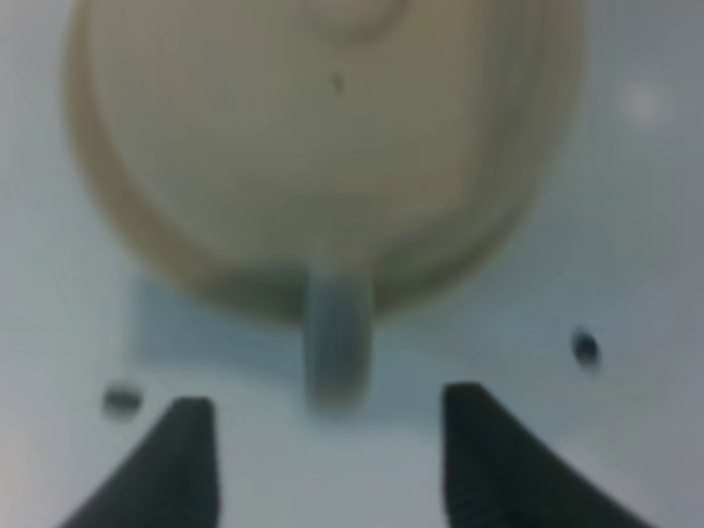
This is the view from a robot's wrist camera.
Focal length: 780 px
Gripper needs to face the teapot. What's the shift across and up/down? No need to be exact.
=> You'd go 0in to the right and 1in up.
With 8in more along my pointing direction, would I still be short of the teapot?
=> No.
